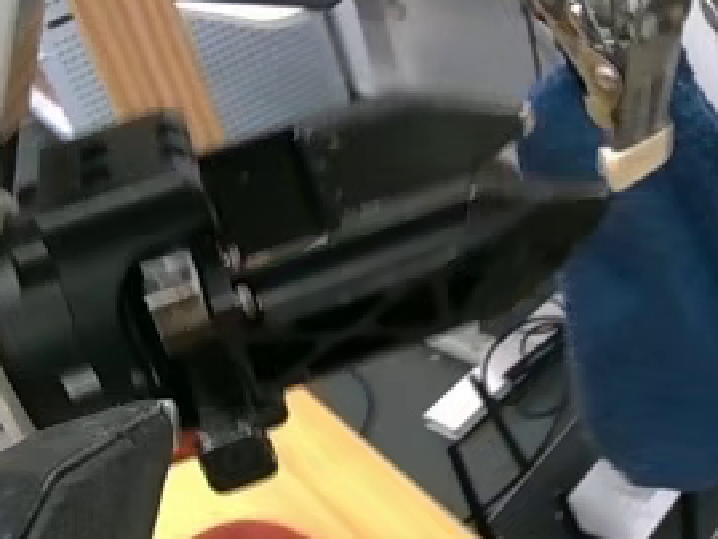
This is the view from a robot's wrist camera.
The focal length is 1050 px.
Can you tell how far point <164, 46> is from the camera? Measure in inches. No need to be exact. Answer in a sentence. I'd estimate 20 inches.
Can you tell how far point <540, 281> is from the camera? Measure in inches. No need to be exact. Answer in a sentence. I'd estimate 8 inches.
Can you tell how far point <137, 492> is from the camera? Measure in inches. No need to be exact. Answer in a sentence. I'd estimate 4 inches.
Can you tell how far point <356, 486> is from the camera? Measure in inches. No need to be exact. Answer in a sentence. I'd estimate 17 inches.
